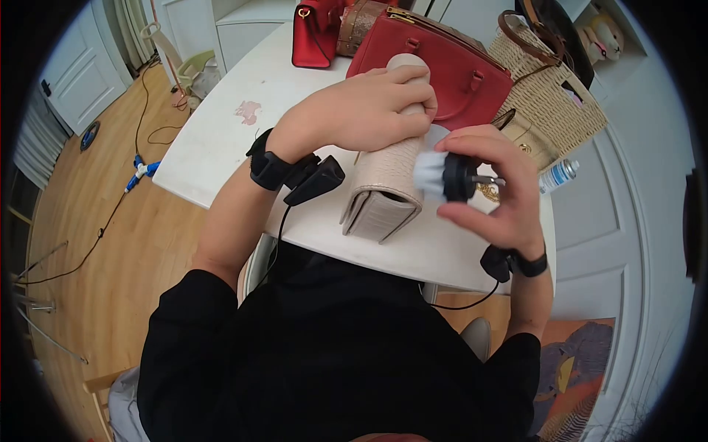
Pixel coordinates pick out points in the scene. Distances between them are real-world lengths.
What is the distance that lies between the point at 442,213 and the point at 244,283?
49.8 cm

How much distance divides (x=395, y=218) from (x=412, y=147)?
0.231 ft

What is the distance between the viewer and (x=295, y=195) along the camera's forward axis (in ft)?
0.78

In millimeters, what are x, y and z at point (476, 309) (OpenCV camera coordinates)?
(698, 481, 1110)

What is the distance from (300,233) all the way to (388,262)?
134 millimetres

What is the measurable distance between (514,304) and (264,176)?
0.41 meters

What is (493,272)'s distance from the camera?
0.779ft

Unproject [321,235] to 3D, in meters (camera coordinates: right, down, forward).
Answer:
(-0.047, 0.014, 0.317)

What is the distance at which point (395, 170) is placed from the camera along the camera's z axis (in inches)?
7.06

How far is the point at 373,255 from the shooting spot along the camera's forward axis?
323 millimetres

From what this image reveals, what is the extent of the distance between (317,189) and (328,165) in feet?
0.10

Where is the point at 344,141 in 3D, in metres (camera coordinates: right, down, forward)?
(-0.009, -0.069, 0.176)

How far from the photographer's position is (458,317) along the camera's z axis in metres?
1.13

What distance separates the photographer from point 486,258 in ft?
0.77

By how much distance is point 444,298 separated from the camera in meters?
1.18

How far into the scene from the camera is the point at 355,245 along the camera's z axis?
1.046 ft

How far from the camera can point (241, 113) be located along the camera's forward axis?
0.35 meters

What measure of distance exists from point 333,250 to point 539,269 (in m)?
0.28
